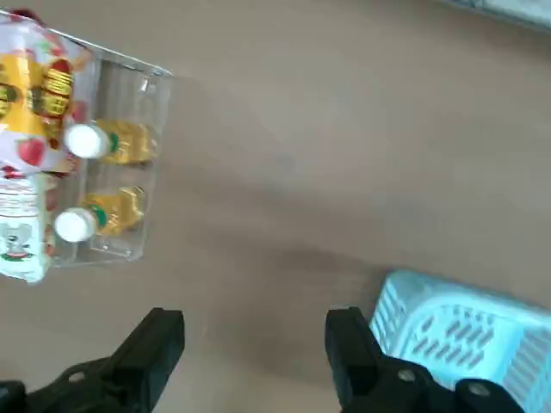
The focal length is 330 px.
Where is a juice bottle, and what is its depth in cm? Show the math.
Position in the image: (104, 214)
Edge pixels: (95, 193), (103, 235)
Size in pixels = sqrt((103 - 95)^2 + (235 - 193)^2) = 43 px
True size ≈ 6.1 cm
Depth = focal length * true size / size in pixels = 330 * 6.1 / 43 = 46.8 cm
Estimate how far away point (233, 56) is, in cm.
51.8
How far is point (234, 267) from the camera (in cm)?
58.1
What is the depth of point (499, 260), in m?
0.58
